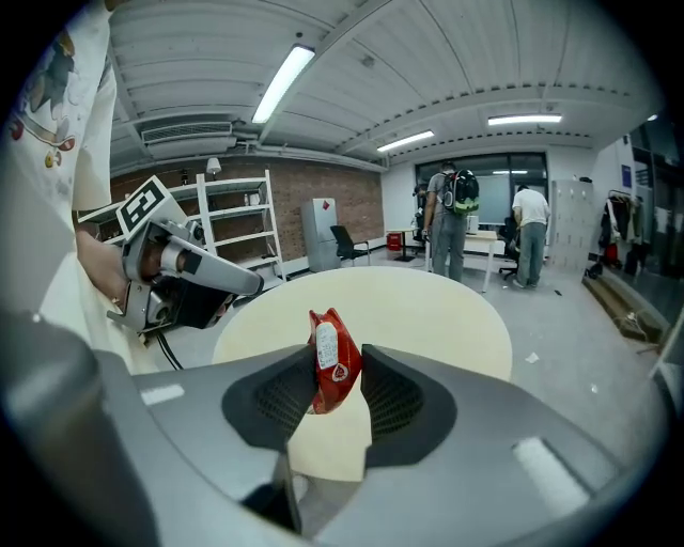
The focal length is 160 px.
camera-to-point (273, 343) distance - 0.43 metres
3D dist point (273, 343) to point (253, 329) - 0.12 metres
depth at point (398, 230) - 3.55 metres
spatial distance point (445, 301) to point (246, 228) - 3.07 metres
